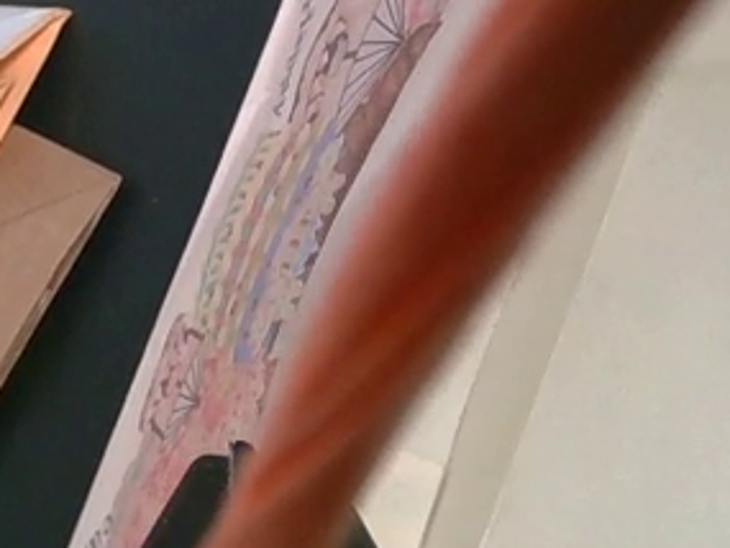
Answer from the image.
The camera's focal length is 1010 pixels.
- What's the camera depth reading for the spot at pixel (x=139, y=216)?
- 45.3 centimetres
- Give me the depth of the spot at pixel (x=234, y=37).
- 46.3 centimetres
- How far is the spot at pixel (x=14, y=96) from me, looking through this camera?
- 48.9 centimetres
- Range to the spot at pixel (x=96, y=193)?
- 45.4 centimetres
- Find the depth of the spot at pixel (x=80, y=477).
- 42.4 centimetres
